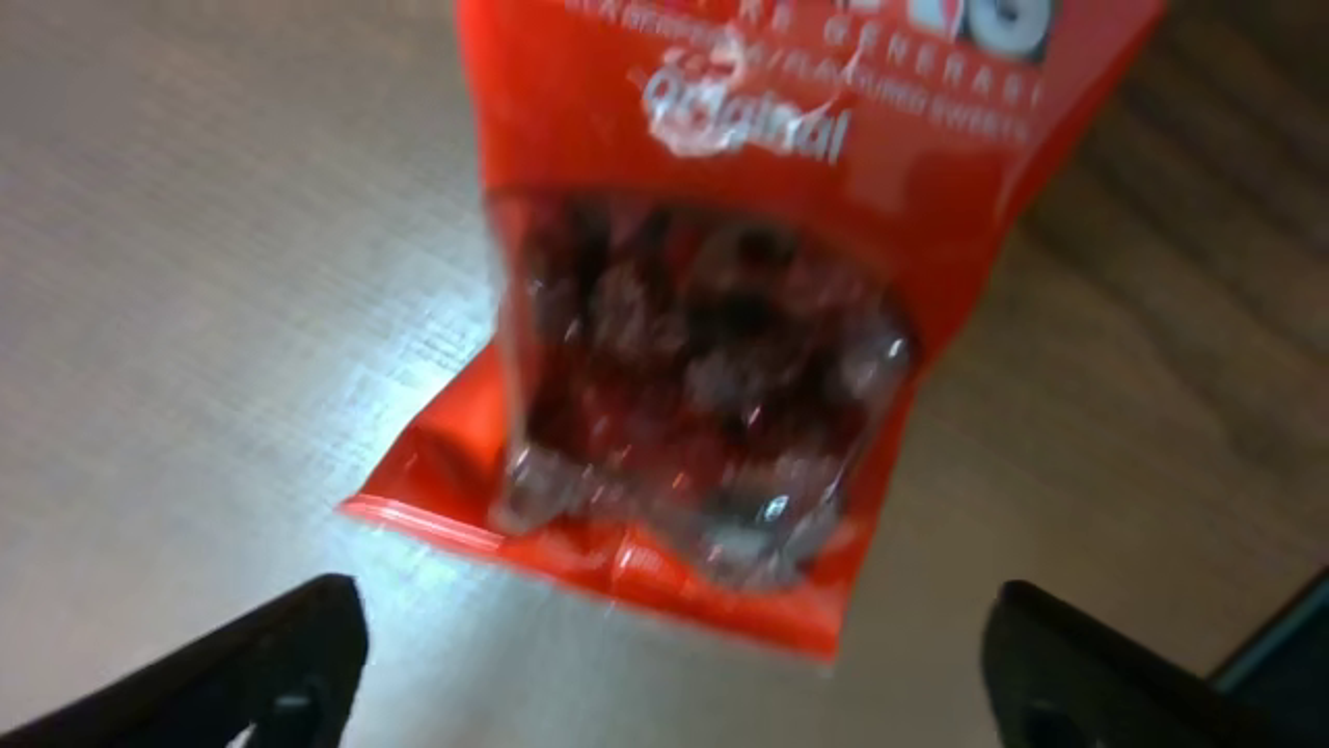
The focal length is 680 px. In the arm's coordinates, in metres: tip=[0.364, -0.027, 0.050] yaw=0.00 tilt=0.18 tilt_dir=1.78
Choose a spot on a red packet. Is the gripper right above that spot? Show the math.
Red packet: pixel (630, 447)
Going straight down, the gripper lands at: (676, 449)
Offset right in the picture ≈ -0.007 m
Offset up in the picture ≈ 0.016 m
Picture right, in the arm's axes = (cos(yaw), sin(yaw)) = (cos(0.00), sin(0.00)) = (1.000, 0.000)
Picture up, in the arm's axes = (-sin(yaw), cos(yaw)) = (0.000, 1.000)
Move = offset right × picture right + offset up × picture up = -0.007 × (1.000, 0.000) + 0.016 × (0.000, 1.000) = (-0.007, 0.016) m
New position = tip + move = (0.364, -0.027) + (-0.007, 0.016) = (0.357, -0.011) m
Length of the move = √((-0.007)² + 0.016²) = 0.017 m
Lined up (within 0.02 m)? 0.017 < 0.02, so yes
